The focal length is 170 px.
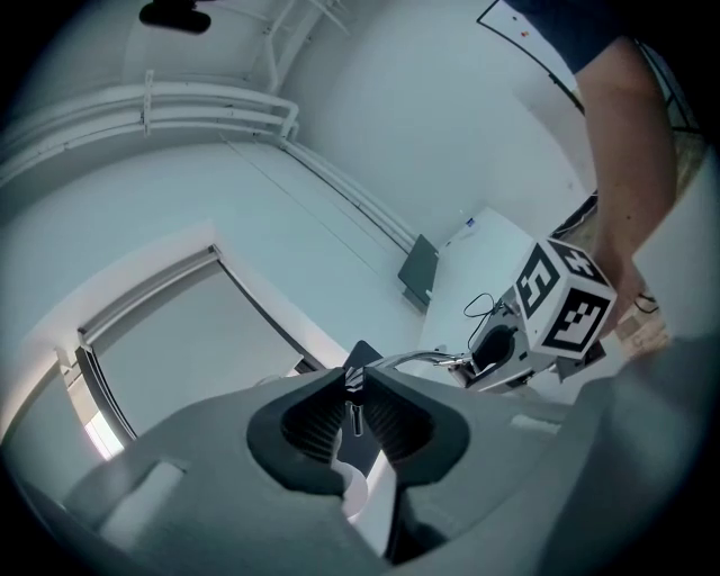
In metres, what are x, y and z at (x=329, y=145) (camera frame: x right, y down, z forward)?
(-0.306, -1.445, 1.434)

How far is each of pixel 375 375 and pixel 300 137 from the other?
90.72 inches

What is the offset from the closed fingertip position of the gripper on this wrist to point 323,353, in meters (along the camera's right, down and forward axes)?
(-0.155, 0.226, 0.557)

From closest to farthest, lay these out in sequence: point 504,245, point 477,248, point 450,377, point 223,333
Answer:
point 450,377 → point 223,333 → point 504,245 → point 477,248

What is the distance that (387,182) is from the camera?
1.42 metres

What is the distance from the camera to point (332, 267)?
80.2 centimetres

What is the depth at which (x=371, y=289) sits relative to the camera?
0.87 metres

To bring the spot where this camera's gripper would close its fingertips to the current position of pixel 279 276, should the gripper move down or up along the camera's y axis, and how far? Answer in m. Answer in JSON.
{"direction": "up", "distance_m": 0.092}

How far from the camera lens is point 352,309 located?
716mm

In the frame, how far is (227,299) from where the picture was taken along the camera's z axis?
63.1 cm

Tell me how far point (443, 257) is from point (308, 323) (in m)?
1.16

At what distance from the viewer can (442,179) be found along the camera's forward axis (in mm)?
1232

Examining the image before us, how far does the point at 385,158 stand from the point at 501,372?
5.673 ft

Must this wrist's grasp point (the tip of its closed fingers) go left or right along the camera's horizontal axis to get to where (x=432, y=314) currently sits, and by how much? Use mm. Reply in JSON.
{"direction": "right", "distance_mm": 363}

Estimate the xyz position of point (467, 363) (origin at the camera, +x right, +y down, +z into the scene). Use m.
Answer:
(0.141, 0.101, 0.188)

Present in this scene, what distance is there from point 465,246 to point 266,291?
1223mm

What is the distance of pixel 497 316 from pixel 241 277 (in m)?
0.87

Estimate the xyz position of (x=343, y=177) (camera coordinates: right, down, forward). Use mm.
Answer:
(-146, -1046, 1457)

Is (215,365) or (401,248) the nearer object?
(215,365)

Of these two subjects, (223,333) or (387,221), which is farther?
(387,221)

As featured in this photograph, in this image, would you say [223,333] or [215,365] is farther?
[223,333]

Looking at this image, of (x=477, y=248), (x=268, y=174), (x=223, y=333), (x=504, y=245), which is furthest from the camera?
(x=268, y=174)

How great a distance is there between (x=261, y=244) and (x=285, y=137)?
1577mm

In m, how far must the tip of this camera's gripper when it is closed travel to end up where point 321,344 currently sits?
0.57

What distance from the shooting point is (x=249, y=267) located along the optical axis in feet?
1.96

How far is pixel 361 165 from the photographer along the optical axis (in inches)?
56.23

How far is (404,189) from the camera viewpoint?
4.580 ft
